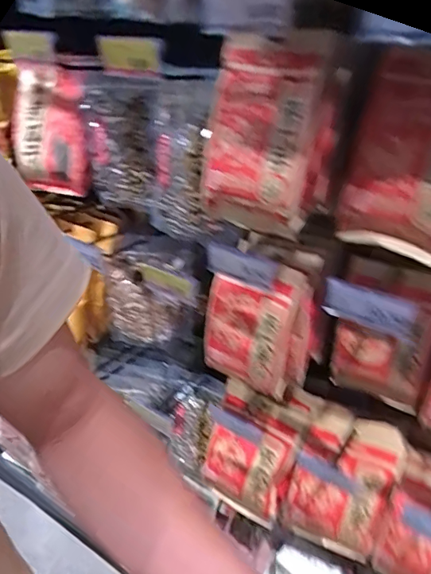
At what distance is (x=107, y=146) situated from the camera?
82.3 centimetres

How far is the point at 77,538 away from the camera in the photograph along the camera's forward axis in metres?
1.366

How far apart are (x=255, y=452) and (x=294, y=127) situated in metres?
0.590

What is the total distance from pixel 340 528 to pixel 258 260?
56.2cm

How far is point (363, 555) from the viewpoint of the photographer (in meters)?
0.836

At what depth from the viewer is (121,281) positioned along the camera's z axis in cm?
93.8

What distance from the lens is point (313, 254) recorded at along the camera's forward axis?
0.660 metres

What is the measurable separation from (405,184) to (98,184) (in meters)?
0.569

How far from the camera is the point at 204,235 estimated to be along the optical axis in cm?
72.6

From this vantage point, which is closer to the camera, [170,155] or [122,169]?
[170,155]

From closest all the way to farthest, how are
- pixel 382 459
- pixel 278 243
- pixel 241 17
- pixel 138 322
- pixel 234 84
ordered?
pixel 241 17, pixel 234 84, pixel 278 243, pixel 382 459, pixel 138 322

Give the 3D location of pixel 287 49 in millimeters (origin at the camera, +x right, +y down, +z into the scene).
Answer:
(79, -261, 500)

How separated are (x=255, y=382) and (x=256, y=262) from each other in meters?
0.225

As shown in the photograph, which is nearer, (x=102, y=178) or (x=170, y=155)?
(x=170, y=155)

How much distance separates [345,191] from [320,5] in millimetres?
202

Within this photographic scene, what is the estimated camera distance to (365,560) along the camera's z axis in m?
0.837

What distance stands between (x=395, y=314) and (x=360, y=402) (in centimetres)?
39.4

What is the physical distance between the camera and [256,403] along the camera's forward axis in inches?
33.16

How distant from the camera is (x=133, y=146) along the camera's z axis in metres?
0.824

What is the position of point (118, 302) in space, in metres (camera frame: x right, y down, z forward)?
(-0.204, 0.033, 0.960)

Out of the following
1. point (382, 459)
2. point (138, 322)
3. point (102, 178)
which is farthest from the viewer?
point (138, 322)

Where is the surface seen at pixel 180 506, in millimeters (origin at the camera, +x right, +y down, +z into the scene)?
(-24, 154, 317)

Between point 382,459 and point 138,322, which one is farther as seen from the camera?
point 138,322
